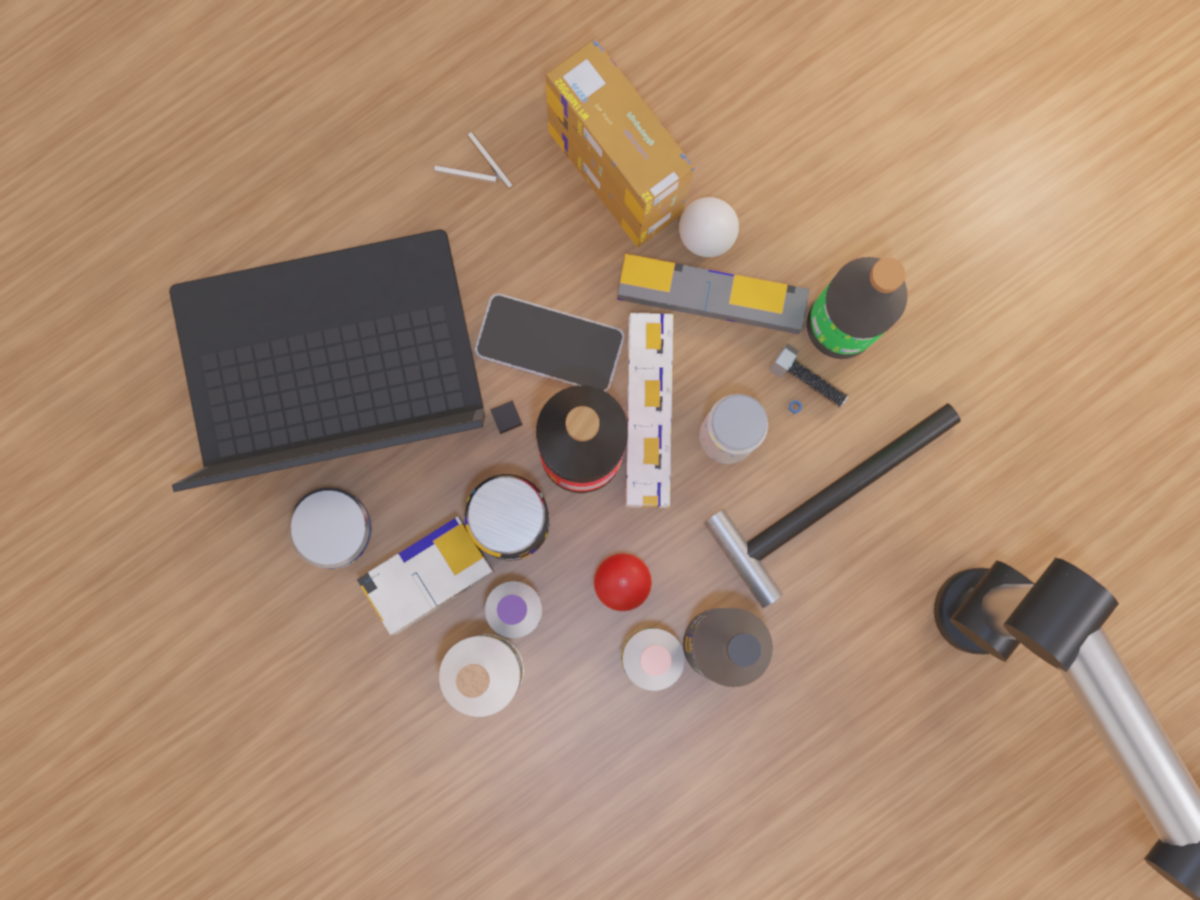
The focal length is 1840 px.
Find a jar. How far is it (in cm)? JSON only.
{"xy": [733, 428], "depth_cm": 182.9}
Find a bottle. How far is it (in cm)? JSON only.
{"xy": [728, 646], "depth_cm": 165.8}
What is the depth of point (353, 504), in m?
1.93
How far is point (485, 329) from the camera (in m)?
1.98
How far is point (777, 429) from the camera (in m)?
1.98
